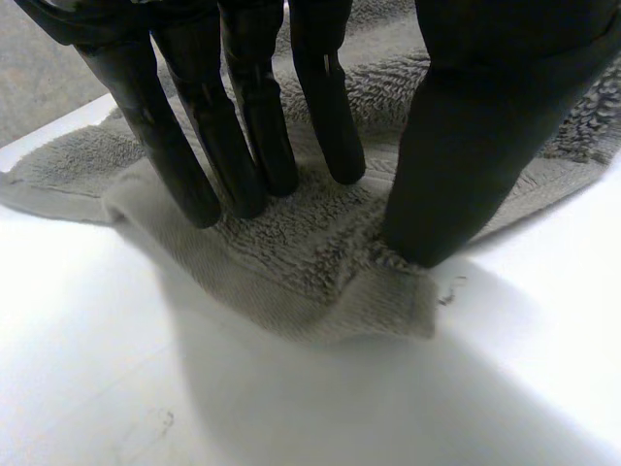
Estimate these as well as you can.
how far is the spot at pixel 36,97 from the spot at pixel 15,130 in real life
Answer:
54 millimetres
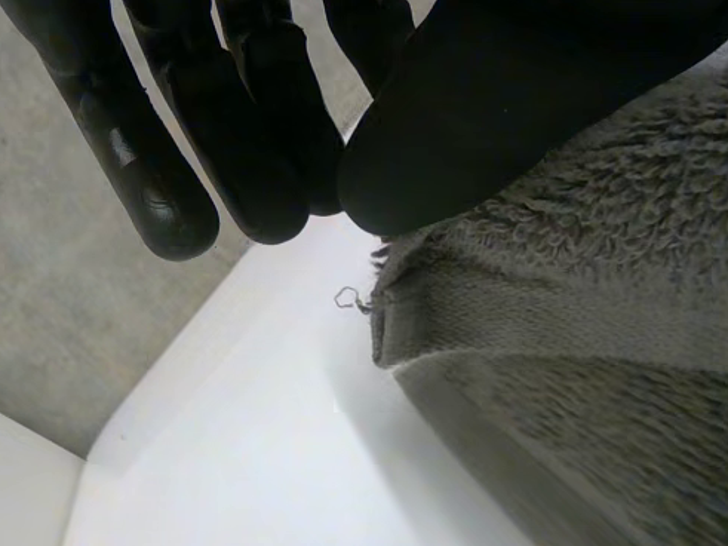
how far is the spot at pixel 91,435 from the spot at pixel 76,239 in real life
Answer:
190 millimetres
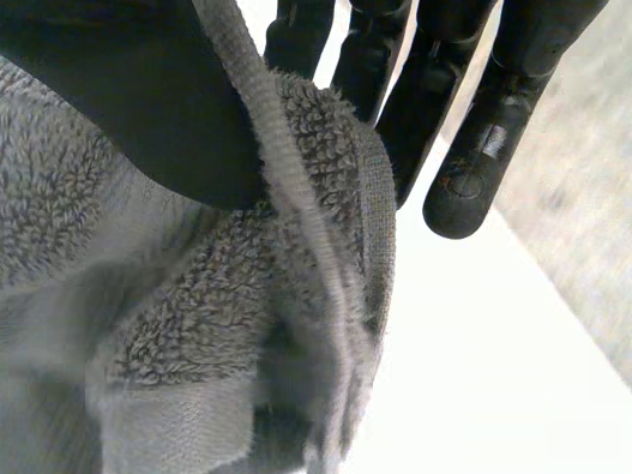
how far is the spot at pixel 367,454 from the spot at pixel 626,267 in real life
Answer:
408 millimetres
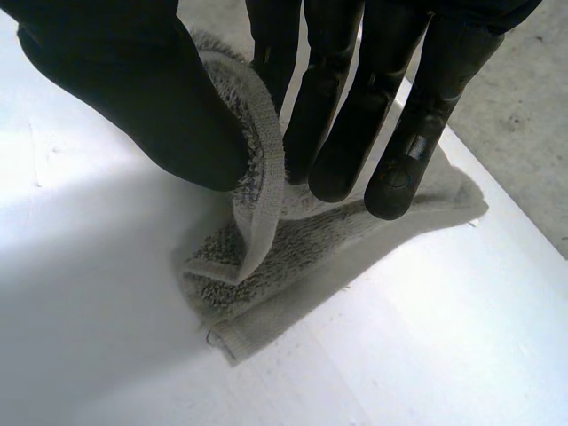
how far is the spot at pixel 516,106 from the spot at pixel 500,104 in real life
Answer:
22 millimetres
